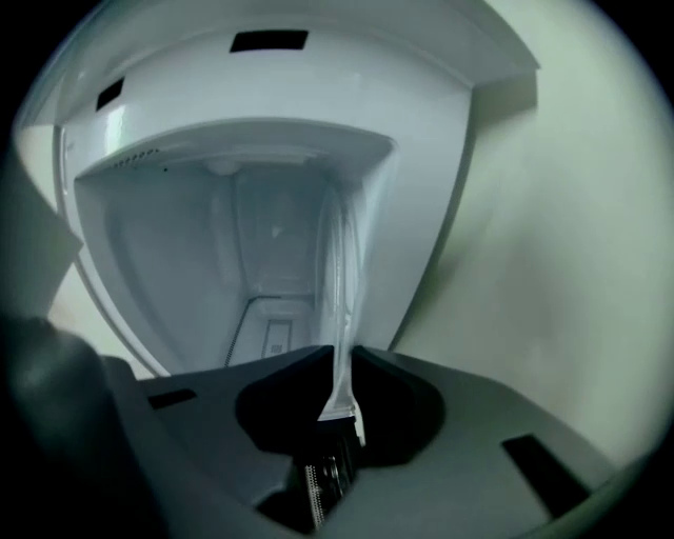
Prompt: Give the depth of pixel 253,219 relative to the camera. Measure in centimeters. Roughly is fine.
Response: Estimated at 29 cm.

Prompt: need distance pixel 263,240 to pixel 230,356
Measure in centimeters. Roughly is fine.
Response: It comes to 24 cm.

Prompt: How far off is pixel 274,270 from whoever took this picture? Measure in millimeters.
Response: The depth is 359 mm.

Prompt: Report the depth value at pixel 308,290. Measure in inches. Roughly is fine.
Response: The depth is 16 in.

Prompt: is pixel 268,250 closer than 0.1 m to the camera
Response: nope

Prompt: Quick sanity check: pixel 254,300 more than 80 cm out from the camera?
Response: nope

